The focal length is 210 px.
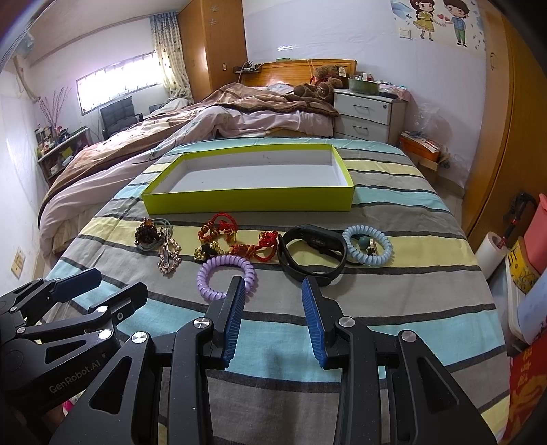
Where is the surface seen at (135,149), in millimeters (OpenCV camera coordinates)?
(-597, -353, 732)

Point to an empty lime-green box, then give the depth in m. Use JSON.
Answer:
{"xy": [246, 202], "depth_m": 0.242}

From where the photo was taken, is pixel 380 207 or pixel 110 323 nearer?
pixel 110 323

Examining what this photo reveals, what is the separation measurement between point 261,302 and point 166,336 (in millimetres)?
97

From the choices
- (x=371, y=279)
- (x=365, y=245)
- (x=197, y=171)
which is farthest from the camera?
(x=197, y=171)

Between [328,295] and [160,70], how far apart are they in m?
3.23

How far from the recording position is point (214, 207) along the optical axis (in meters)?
0.25

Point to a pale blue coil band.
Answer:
[368, 248]

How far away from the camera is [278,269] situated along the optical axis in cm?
18.7

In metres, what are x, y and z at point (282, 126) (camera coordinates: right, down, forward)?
(0.058, -0.544, 1.011)

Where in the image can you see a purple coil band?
(226, 274)

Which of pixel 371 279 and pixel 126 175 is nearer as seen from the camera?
pixel 371 279

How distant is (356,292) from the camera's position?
6.32 inches

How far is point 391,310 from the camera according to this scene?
14.2 cm

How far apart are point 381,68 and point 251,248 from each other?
176.6 centimetres

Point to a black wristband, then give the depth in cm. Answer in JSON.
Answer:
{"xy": [313, 255], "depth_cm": 19.5}

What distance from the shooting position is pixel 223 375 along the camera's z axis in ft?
0.38

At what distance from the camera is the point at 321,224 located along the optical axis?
226 mm

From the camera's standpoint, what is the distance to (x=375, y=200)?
254 millimetres

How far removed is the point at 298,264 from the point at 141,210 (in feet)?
0.81

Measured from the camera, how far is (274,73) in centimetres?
174.6
